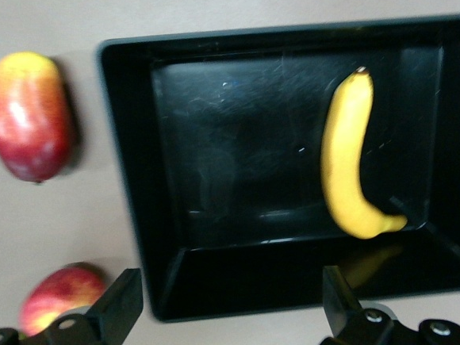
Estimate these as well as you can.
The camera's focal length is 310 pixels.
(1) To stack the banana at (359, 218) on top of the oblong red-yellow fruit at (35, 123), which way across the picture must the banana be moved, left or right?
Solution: left
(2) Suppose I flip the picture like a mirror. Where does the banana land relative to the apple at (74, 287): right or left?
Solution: left
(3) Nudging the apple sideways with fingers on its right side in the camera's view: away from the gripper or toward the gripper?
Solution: away from the gripper
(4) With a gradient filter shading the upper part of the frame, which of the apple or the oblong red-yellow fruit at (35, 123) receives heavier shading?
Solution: the oblong red-yellow fruit
